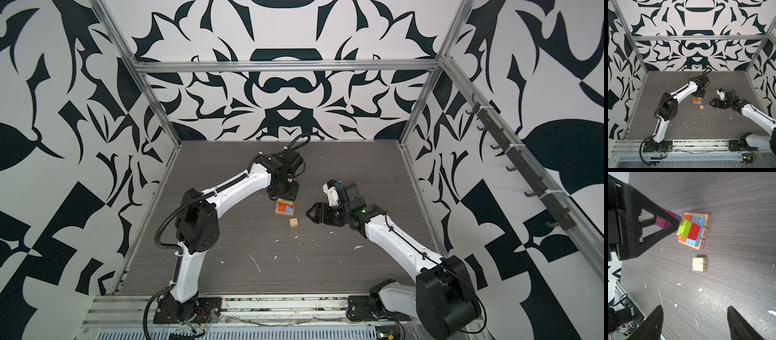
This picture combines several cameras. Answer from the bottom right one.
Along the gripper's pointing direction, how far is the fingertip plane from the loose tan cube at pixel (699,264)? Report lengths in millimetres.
Approximately 124 mm.
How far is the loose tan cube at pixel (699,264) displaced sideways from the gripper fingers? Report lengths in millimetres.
Close to 11 mm right.
